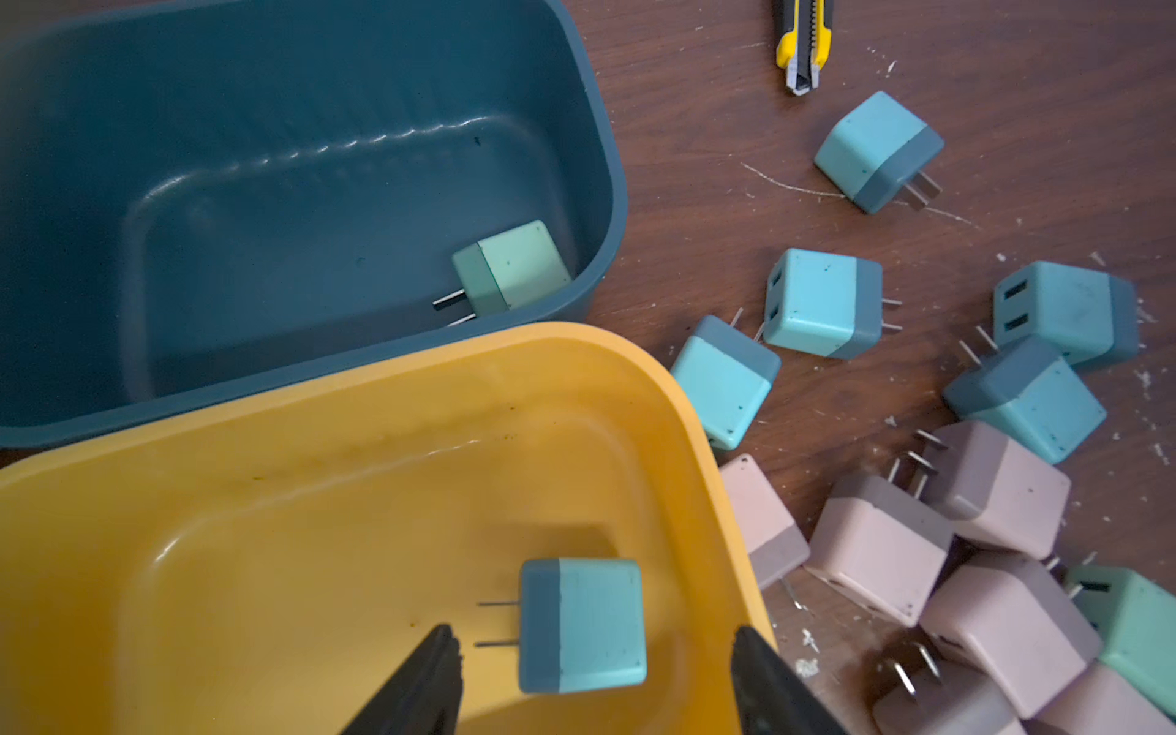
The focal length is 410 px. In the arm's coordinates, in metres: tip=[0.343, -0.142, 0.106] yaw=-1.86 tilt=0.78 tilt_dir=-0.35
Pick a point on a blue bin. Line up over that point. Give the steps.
Blue bin: at (306, 153)
Spot straight below the gripper: (580, 600)
Offset right in the image ≈ -0.151 m
Offset up in the image ≈ 0.209 m
Image right, in the arm's axes = (cos(yaw), sin(yaw)) = (cos(-1.86), sin(-1.86)) = (-0.285, -0.958)
Image up, in the arm's axes = (-sin(yaw), cos(yaw)) = (0.958, -0.285)
Move = offset right × image right + offset up × image up = -0.151 × (-0.285, -0.958) + 0.209 × (0.958, -0.285) = (0.243, 0.085) m
New position = tip + move = (0.343, -0.142) + (0.243, 0.085) = (0.586, -0.057) m
Distance to move = √(0.243² + 0.085²) = 0.257 m
Lined up before moving (within 0.02 m)? 0.257 ≥ 0.02, so no
